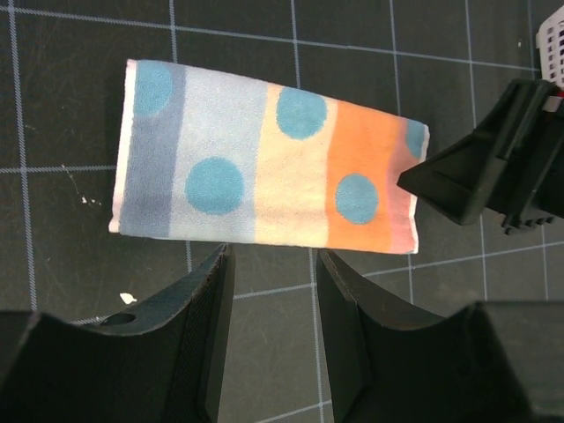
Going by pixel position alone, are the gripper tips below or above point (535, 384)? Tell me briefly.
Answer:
In the 2D image, the gripper tips are above point (535, 384).
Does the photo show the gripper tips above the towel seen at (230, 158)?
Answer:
No.
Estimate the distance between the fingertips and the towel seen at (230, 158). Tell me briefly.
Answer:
The fingertips are 13.5 cm from the towel.
